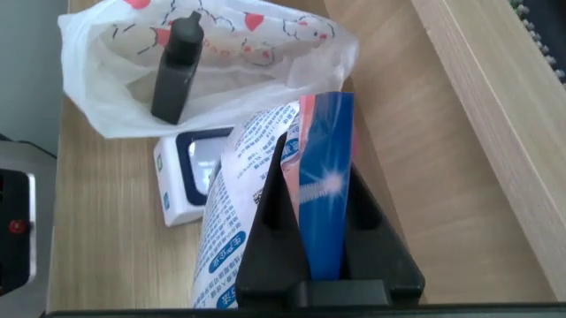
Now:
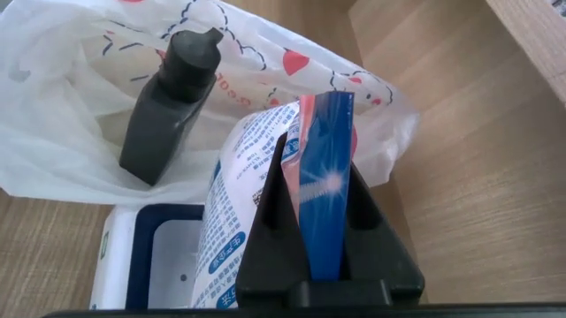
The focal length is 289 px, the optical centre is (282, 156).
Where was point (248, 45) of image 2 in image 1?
[219, 16]
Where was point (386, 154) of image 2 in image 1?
[338, 75]
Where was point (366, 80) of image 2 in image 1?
[311, 23]
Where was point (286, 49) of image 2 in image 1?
[245, 13]
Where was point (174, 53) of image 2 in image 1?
[176, 36]
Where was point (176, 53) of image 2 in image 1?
[177, 36]
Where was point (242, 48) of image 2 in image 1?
[215, 19]
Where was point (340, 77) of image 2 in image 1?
[290, 24]
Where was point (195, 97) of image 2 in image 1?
[193, 61]
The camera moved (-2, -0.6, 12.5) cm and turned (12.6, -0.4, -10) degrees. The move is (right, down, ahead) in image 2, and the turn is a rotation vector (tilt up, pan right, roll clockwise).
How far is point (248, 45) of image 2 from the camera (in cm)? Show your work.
Same point in image 1: (219, 16)
Lens distortion: small
With the camera's turn undone = (219, 16) rotated by (-12.6, 0.4, 10) degrees = (244, 80)
Parallax in y = 80 - 45 = 35 px
Pixels from centre = 80 - 156 = -76 px
Depth = (focal length · move down - pixels from centre · move ahead) / parallax = (289 · (-0.6) - (-76) · 12.5) / 35 = (-173.4 - (-950)) / 35 = 776.6 / 35 = 22.2 cm
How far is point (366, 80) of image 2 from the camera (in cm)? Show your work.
Same point in image 1: (311, 23)
Lens distortion: small
With the camera's turn undone = (311, 23) rotated by (-12.6, 0.4, 10) degrees = (327, 100)
Parallax in x = 327 - 366 = -39 px
Pixels from centre = 327 - 282 = 45 px
Depth = (focal length · move right - pixels from centre · move ahead) / parallax = (289 · (-2) - 45 · 12.5) / (-39) = (-578 - 562.5) / (-39) = -1140.5 / (-39) = 29.2 cm
